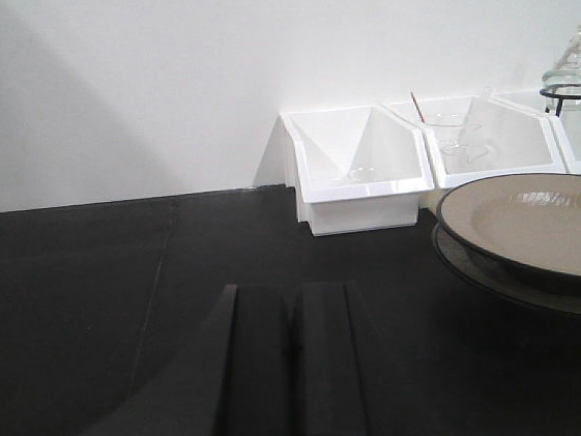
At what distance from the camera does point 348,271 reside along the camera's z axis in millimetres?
540

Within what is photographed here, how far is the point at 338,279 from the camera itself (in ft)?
1.736

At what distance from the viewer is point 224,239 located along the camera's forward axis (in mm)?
631

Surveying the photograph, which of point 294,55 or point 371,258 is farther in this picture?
point 294,55

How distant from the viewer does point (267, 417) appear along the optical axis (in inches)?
3.11

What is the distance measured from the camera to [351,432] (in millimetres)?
72

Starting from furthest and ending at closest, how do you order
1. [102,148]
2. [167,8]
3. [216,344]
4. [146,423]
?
[102,148]
[167,8]
[216,344]
[146,423]

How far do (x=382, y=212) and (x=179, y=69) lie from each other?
360 millimetres

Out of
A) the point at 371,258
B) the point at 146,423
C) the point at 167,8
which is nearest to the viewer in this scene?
the point at 146,423

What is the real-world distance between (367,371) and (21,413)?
0.380m

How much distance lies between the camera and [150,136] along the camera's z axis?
29.97 inches

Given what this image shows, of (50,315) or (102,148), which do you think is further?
(102,148)

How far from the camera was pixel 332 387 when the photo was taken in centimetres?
8.1

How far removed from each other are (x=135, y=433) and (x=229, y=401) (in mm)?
18

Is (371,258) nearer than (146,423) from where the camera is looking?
No

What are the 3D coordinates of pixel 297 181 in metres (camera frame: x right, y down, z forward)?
(0.009, -0.043, 0.608)

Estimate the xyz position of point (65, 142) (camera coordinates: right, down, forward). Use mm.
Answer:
(-330, -111, 750)

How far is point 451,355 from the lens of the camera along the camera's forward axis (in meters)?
0.410

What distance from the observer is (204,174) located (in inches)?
31.26

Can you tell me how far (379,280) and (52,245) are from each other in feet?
1.347

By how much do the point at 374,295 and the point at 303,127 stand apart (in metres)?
0.356

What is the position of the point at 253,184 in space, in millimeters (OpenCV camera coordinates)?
(-59, -53, 807)

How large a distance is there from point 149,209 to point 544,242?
51.6 centimetres
